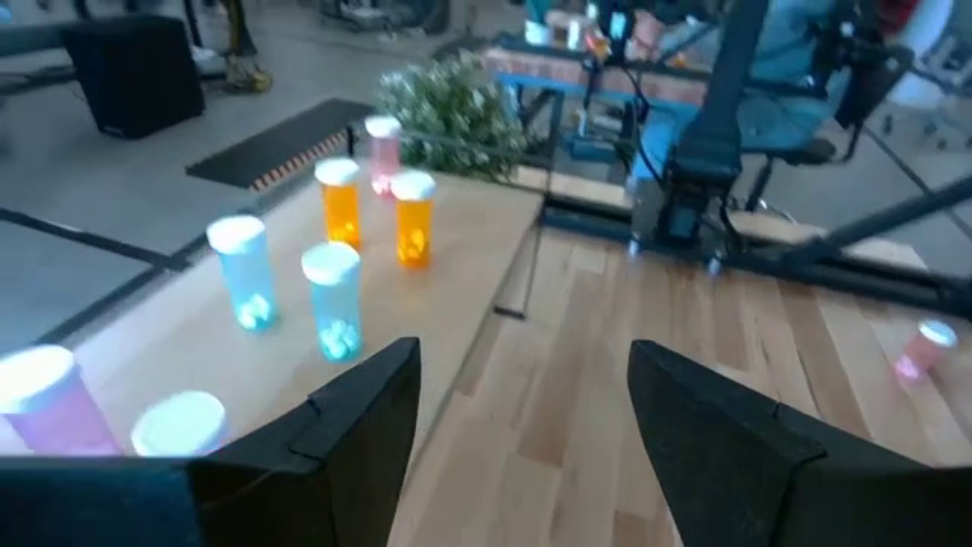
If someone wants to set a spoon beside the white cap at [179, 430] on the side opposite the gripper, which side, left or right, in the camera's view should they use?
left
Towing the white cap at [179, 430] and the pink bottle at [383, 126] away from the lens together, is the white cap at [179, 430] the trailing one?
yes
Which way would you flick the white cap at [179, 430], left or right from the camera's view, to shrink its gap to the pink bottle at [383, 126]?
right
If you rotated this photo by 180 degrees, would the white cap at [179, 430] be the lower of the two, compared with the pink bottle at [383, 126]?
no
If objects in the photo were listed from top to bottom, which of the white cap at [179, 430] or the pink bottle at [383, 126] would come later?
the white cap
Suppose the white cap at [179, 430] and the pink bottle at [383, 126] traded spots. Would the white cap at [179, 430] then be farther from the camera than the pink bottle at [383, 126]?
yes
